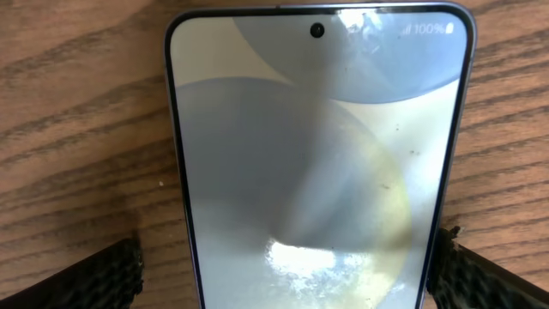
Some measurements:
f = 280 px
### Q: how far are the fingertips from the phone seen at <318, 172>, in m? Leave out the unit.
0.036

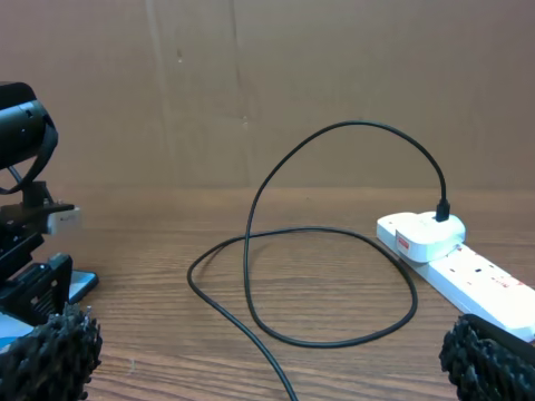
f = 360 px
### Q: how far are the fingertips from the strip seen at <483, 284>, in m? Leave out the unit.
0.315

